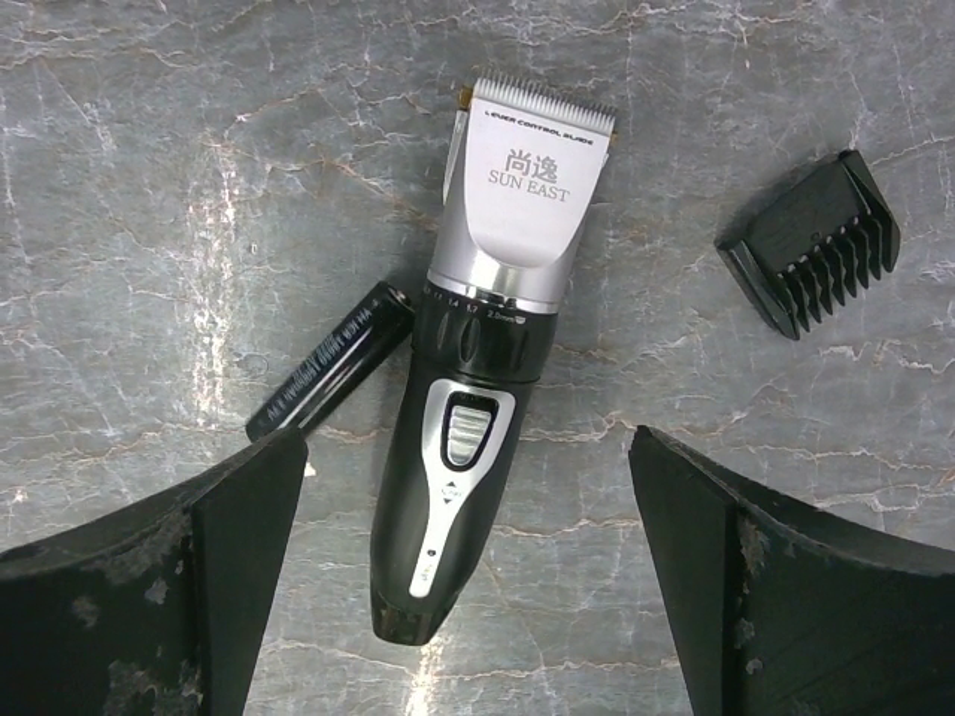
Tell me the sideways distance I'd have to cover to line up with the small black ribbed comb attachment.
5 in to the right.
To center the gripper on the battery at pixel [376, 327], go left or right?
Left.
Going 6 in along the direction the fingers point: short of the clipper at pixel [528, 148] still?
No.
Give the along-axis distance from the fingertip plane to the small black ribbed comb attachment.
3 in.
Hey, is the hand aimed at the clipper at pixel [528, 148] to within about 0.9 in?
No.
